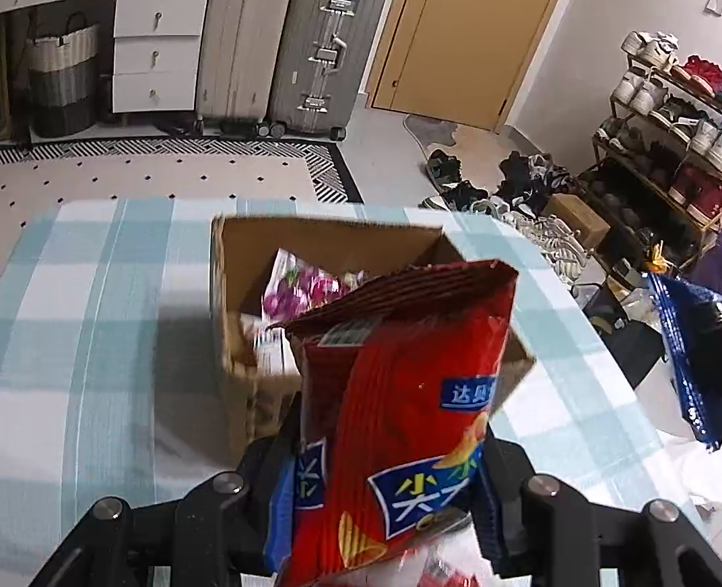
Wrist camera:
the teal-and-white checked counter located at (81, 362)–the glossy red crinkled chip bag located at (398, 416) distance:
333mm
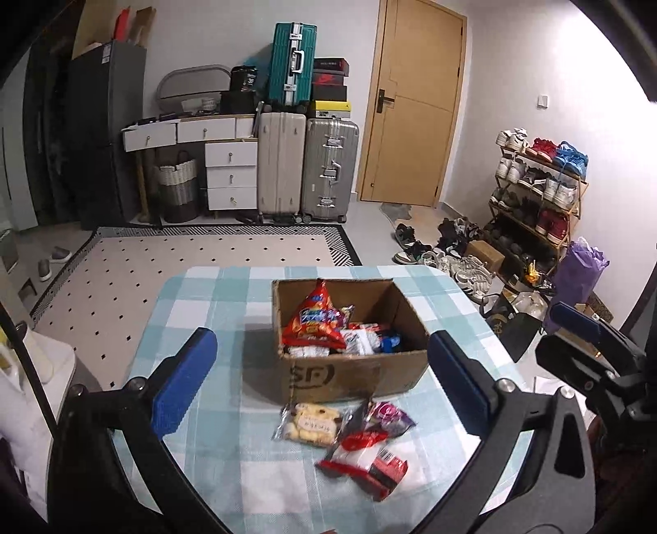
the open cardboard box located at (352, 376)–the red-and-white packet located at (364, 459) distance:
114mm
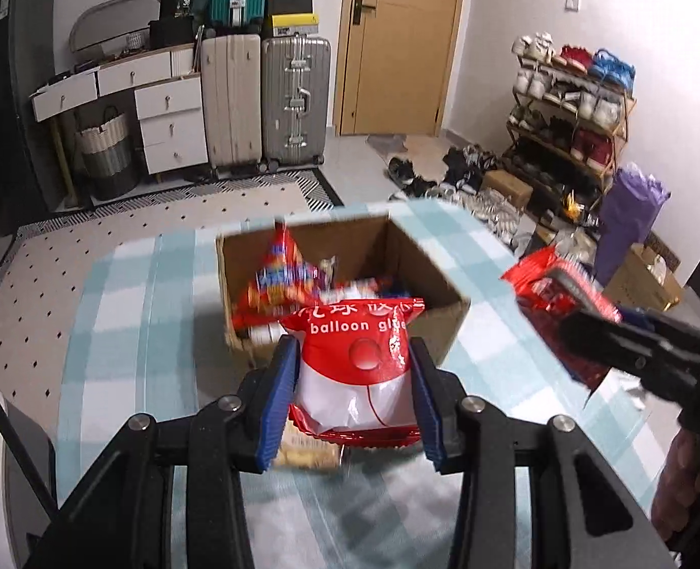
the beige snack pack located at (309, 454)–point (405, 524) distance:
114mm
